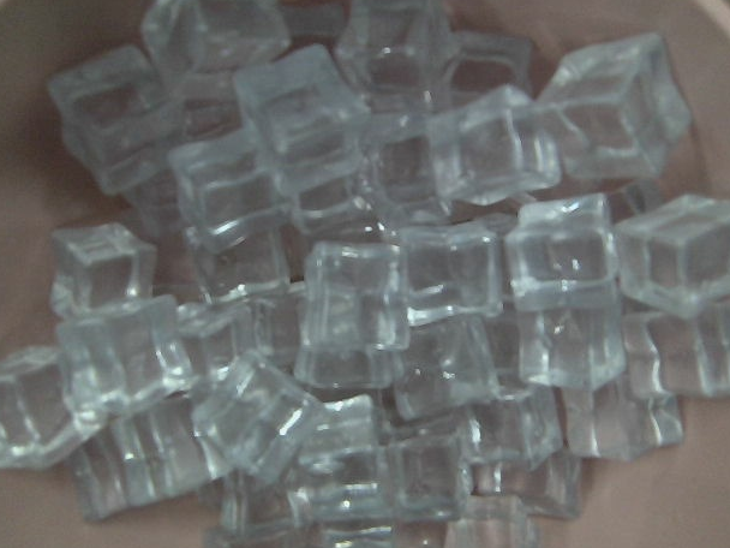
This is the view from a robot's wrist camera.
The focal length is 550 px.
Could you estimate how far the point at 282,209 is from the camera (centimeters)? 14.3 cm
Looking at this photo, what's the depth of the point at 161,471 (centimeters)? 14.9 cm
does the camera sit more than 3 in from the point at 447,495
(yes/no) yes
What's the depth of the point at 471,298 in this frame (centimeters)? 14.0 cm
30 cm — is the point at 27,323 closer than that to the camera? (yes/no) yes
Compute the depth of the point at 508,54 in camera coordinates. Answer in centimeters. 12.9 cm
